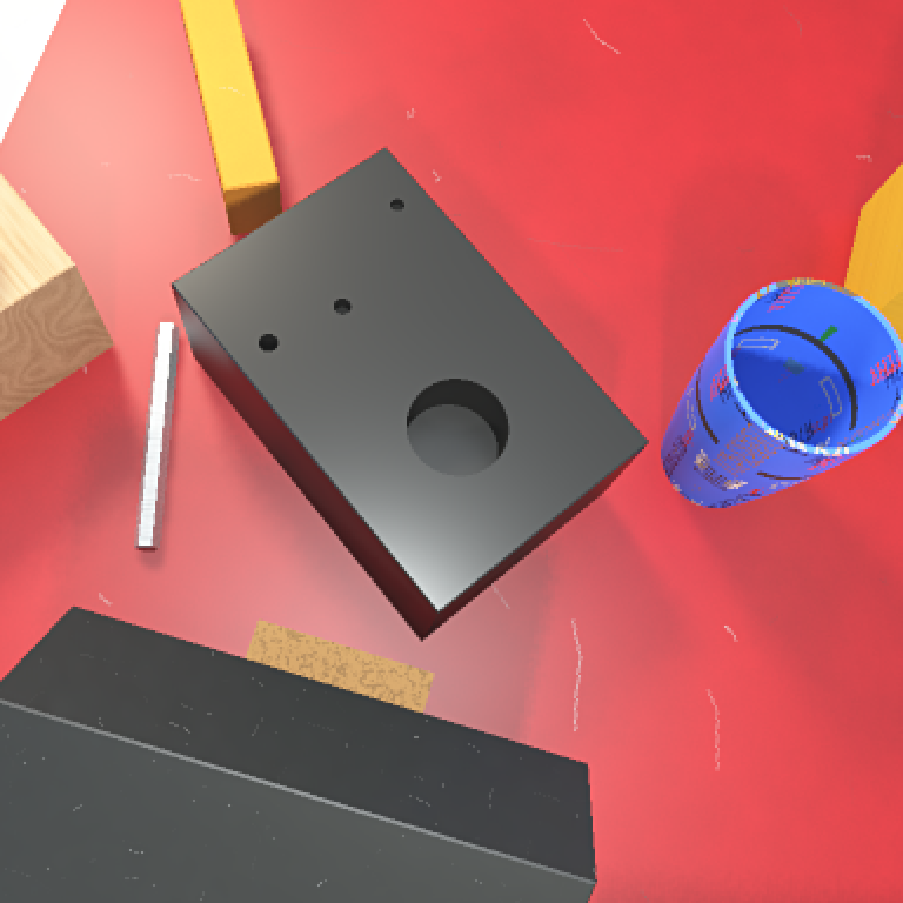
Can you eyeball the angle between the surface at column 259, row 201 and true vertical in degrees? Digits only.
0
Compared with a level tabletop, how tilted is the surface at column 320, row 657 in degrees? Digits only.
0
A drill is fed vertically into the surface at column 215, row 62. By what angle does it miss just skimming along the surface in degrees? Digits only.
90
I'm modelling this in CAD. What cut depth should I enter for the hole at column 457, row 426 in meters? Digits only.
0.021
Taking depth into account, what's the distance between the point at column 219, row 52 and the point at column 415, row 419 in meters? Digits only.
0.148
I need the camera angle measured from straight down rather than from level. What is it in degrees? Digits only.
19
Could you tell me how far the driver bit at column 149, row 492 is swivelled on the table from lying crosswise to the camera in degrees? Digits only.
90
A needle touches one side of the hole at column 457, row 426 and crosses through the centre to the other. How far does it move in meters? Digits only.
0.029
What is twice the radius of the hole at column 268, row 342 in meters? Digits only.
0.006
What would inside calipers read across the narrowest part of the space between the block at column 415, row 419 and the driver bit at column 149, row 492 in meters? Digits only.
0.005
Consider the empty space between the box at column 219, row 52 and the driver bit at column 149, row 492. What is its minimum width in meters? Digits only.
0.040
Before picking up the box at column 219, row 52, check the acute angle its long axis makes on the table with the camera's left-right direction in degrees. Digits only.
75
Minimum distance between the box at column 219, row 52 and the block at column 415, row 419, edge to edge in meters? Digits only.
0.022
